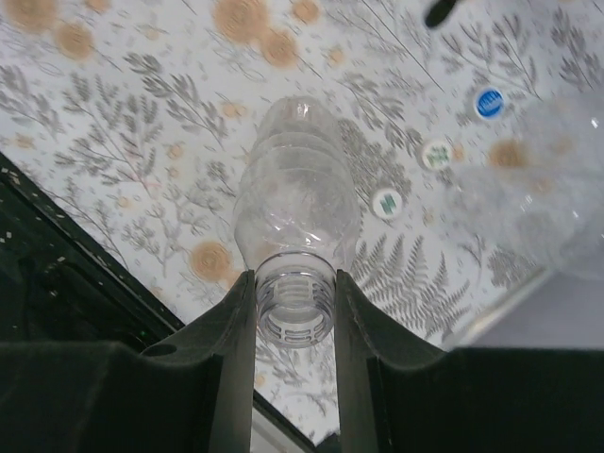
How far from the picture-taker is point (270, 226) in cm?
14.7

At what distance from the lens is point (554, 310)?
0.390 meters

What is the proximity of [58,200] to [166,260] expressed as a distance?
0.110 metres

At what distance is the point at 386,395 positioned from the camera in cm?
5.0

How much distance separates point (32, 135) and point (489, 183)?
0.422 meters

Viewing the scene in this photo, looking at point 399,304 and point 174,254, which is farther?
point 399,304

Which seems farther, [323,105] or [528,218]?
[528,218]

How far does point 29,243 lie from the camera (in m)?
0.343

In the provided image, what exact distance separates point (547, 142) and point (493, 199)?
0.074m

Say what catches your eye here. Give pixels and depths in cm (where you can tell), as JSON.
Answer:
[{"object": "clear bottle", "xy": [298, 198]}, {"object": "blue cap", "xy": [489, 103], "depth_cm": 33.0}]

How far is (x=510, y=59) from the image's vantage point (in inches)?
13.28

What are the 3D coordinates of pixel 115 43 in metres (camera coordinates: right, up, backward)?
(-0.158, 0.158, -0.310)

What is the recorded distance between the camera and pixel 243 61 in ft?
1.053

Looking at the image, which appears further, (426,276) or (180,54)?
(426,276)

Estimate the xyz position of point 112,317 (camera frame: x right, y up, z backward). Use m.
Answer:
(-0.185, -0.085, -0.360)

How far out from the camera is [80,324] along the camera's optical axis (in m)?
0.359

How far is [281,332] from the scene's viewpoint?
0.135m

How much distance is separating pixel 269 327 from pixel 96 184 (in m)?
0.275
